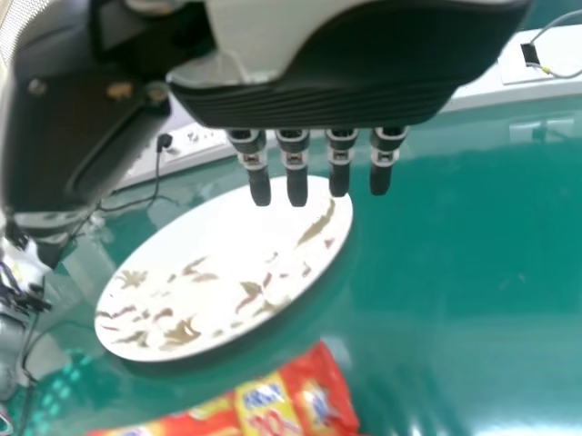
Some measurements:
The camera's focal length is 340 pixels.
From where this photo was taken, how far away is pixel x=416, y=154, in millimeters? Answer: It's 412 mm away.
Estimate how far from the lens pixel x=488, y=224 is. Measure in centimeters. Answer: Depth: 26 cm.
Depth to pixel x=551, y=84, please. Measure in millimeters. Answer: I'd estimate 419 mm.
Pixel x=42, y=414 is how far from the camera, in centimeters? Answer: Maybe 22 cm.
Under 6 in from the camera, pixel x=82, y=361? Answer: no
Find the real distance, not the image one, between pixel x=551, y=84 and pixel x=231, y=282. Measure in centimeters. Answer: Just about 52 cm.
